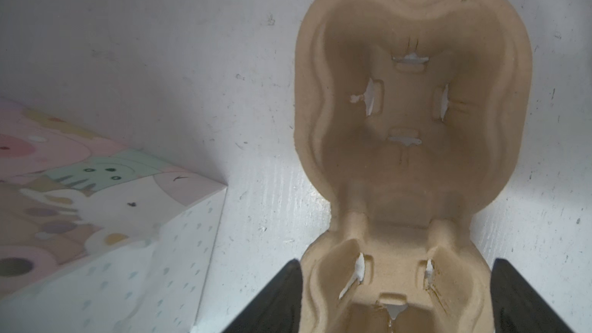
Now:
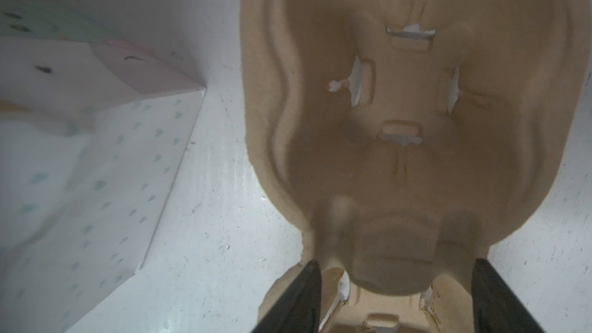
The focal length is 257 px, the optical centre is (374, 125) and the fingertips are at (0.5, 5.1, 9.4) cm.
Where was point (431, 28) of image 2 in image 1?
[425, 55]
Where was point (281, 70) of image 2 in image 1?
[320, 86]
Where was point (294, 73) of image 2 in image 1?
[328, 89]
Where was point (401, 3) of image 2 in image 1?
[401, 39]
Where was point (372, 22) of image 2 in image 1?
[381, 53]
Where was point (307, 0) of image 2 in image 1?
[337, 40]
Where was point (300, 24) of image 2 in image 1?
[334, 54]
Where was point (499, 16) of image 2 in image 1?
[469, 46]
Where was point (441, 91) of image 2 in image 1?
[435, 102]
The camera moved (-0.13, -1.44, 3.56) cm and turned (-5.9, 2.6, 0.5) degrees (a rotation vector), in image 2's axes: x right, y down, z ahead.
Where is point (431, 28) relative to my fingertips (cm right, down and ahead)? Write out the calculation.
In image 1: (425, 55)
Lens distortion: small
Corrected for the turn = (425, 55) rotated by (5.9, -2.6, -0.5) degrees = (414, 26)
Shift in x = 414 − 431 = -17 px
Pixels from centre = 414 − 374 = 40 px
Depth = (focal length × move right − pixels from centre × move ahead) / shift = (257 × (-0.13) − 40 × 3.56) / (-17) = (-33.41 − 142.4) / (-17) = -175.81 / (-17) = 10.3 cm
Right of the camera ≈ 2.3 cm
Down from the camera ≈ -3.7 cm
Offset = (right, down, depth) − fingertips = (2.3, -3.7, 10.3) − (0.5, 5.1, 9.4) = (1.8, -8.8, 0.9) cm
Between the fingers? no
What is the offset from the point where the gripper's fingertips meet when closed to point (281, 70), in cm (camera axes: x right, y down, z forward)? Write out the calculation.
In image 1: (320, 86)
Lens distortion: small
Corrected for the turn = (320, 86) rotated by (5.9, -2.6, -0.5) degrees = (306, 58)
Shift in x = 306 − 281 = 25 px
Pixels from centre = 306 − 374 = -68 px
Depth = (focal length × move right − pixels from centre × move ahead) / shift = (257 × (-0.13) − (-68) × 3.56) / 25 = (-33.41 − (-242.08)) / 25 = 208.67 / 25 = 8.3 cm
Right of the camera = (x − centre x) × depth / focal length = (281 − 374) × 8.3 / 257 = -3.0 cm
Down from the camera = (y − centre y) × depth / focal length = (70 − 125) × 8.3 / 257 = -1.8 cm
Offset = (right, down, depth) − fingertips = (-3.0, -1.8, 8.3) − (0.5, 5.1, 9.4) = (-3.5, -6.9, -1.1) cm
Between the fingers? no
